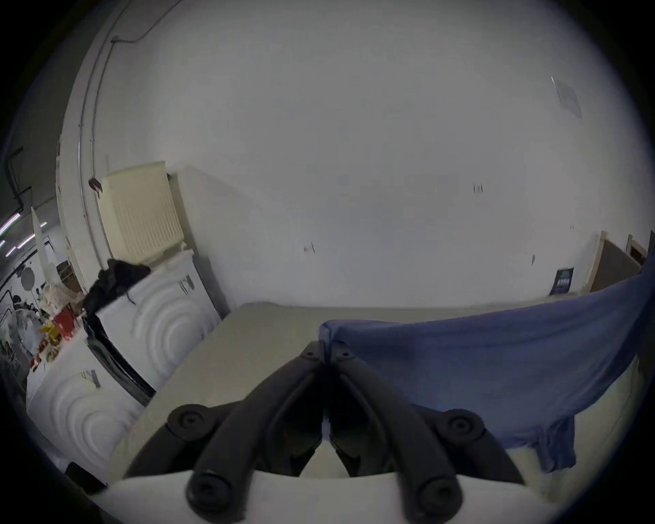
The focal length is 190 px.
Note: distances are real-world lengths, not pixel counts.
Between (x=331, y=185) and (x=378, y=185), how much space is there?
16.1 cm

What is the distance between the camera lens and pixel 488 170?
45.5cm

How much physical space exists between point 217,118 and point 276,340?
3.189 ft

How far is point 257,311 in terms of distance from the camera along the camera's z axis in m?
0.859

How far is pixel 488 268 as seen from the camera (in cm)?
59.2

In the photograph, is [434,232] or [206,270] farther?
[206,270]

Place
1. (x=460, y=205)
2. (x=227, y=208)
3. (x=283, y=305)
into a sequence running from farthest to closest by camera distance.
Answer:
(x=283, y=305), (x=227, y=208), (x=460, y=205)

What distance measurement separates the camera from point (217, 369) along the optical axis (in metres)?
0.548

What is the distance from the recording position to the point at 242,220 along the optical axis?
793 millimetres

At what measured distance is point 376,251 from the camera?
696 millimetres

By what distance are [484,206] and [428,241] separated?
25.2 cm

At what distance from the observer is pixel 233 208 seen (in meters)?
0.779

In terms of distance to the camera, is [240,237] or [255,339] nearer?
[255,339]

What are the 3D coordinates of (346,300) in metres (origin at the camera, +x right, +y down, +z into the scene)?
(0.081, 0.163, 0.823)

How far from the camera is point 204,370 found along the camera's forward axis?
536mm

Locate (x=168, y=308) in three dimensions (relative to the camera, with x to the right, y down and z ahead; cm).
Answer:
(-70.4, 20.1, 65.3)

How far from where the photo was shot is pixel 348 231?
2.272ft

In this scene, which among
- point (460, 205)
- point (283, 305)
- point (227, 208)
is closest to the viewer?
point (460, 205)

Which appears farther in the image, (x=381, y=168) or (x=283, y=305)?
(x=283, y=305)

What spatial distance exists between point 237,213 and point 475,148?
96.3 cm

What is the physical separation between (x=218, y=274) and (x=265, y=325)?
0.471 m

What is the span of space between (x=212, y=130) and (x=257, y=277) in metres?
0.739

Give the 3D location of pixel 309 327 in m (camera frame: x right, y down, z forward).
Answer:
(-0.070, 0.251, 0.726)
